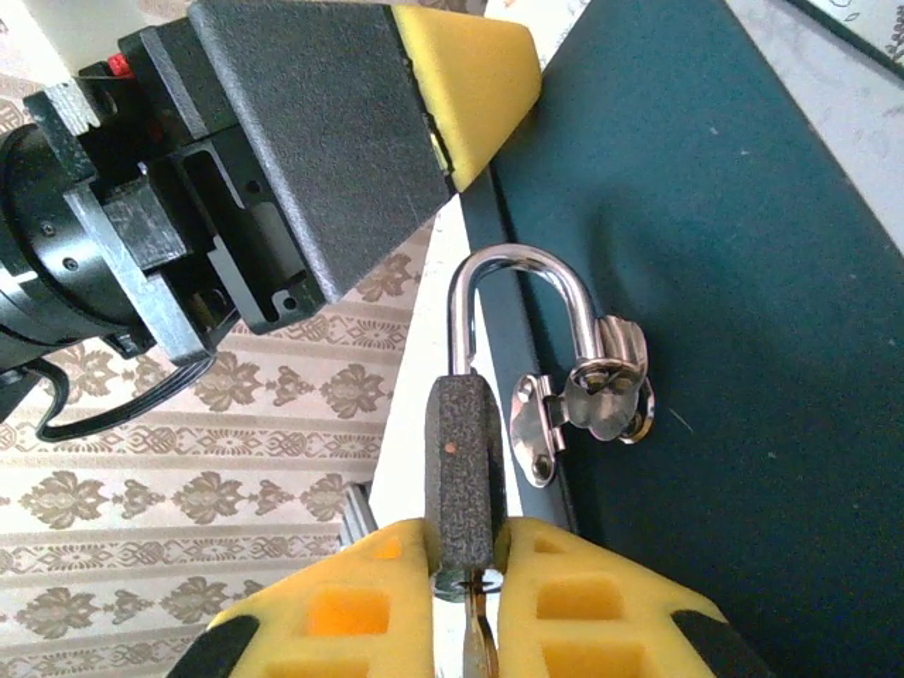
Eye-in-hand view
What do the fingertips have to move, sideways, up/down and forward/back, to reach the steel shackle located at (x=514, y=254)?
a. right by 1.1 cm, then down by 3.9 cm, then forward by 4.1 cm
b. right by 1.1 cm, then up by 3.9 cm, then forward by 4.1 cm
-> b
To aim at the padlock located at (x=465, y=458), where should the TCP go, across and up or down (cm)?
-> right by 0.0 cm, then up by 2.0 cm
